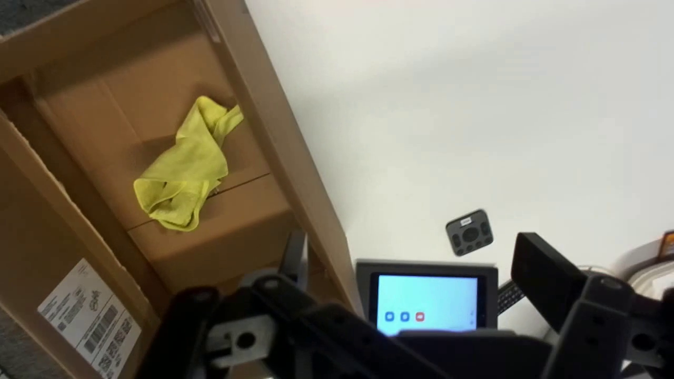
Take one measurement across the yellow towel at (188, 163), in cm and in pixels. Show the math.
Physical size ≈ 19.7 cm
Edges: (155, 220), (222, 106)
Size in pixels = √((222 - 155)² + (220 - 106)²) = 132 px
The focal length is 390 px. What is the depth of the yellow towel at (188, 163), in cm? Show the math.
Depth = focal length · physical size / size in pixels = 390 · 19.7 / 132 = 58.2 cm
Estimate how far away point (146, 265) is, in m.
0.696
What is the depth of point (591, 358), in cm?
7.8
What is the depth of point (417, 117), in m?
0.661
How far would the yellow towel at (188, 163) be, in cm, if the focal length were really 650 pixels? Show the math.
Depth = focal length · physical size / size in pixels = 650 · 19.7 / 132 = 97.0 cm
